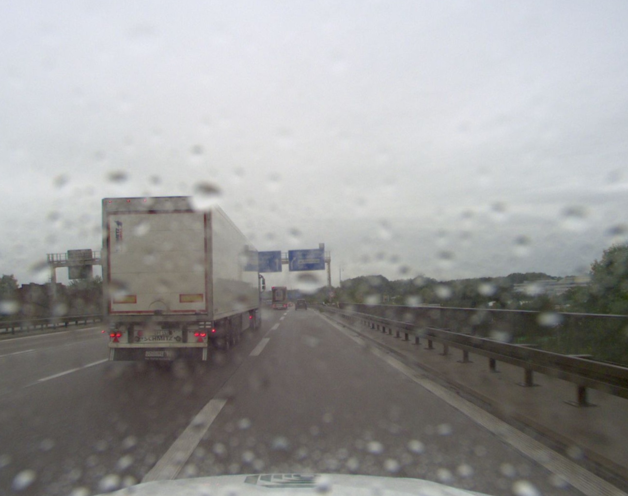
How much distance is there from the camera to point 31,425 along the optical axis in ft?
18.3

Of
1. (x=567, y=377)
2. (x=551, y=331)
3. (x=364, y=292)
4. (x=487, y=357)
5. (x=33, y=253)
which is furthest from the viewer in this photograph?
(x=364, y=292)

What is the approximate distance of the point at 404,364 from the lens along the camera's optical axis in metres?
10.6

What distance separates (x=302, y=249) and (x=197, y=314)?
2697 inches

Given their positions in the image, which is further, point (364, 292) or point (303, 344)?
point (364, 292)

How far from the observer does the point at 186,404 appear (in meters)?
6.71

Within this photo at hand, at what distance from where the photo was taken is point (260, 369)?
33.3 ft

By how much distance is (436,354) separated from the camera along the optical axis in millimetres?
11331

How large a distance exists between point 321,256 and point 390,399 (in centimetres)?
7115

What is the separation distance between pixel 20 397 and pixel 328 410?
5440 mm

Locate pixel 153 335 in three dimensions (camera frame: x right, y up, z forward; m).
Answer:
(-3.45, -1.83, 9.59)

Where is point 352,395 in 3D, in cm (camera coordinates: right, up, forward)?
(58, -232, 732)

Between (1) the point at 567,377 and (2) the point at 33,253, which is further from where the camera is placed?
(2) the point at 33,253

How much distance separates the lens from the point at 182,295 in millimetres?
9671

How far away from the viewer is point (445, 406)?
257 inches

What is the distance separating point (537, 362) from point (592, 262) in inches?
1372

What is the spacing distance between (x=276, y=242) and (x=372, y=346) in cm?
6373

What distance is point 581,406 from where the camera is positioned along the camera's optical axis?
19.1 feet

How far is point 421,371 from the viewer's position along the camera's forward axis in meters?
9.50

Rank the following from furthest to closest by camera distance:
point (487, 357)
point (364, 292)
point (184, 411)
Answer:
point (364, 292) > point (487, 357) > point (184, 411)

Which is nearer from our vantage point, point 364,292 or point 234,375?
point 234,375

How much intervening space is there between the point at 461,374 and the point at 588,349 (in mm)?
2011

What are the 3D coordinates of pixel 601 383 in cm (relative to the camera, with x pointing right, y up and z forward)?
(296, -141, 503)
